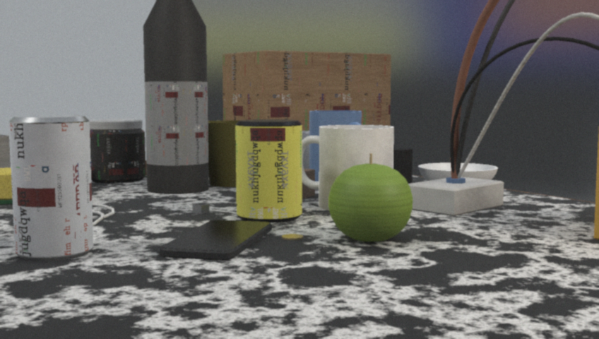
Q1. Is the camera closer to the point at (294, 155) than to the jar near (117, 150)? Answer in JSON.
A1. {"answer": true}

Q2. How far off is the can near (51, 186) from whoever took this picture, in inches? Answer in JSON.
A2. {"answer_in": 23.8}

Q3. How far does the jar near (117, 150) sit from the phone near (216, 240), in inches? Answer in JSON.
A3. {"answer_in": 19.7}

